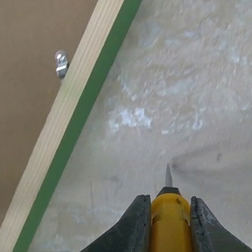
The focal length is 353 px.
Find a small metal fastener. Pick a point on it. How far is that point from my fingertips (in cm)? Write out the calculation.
Where the fingertips would meet: pixel (173, 207), depth ≈ 14.8 cm
Small metal fastener: pixel (61, 65), depth ≈ 22.3 cm
Ahead = object depth - fingertip depth = 22.3 - 14.8 = 7.5 cm
Right of the fingertips ≈ -7.1 cm
Down from the fingertips ≈ -7.7 cm
Distance = √(ahead² + right² + down²) = √(7.5² + (-7.1)² + (-7.7)²) = 12.9 cm
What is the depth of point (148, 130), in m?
0.221
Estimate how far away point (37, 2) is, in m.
0.223
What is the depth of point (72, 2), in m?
0.219
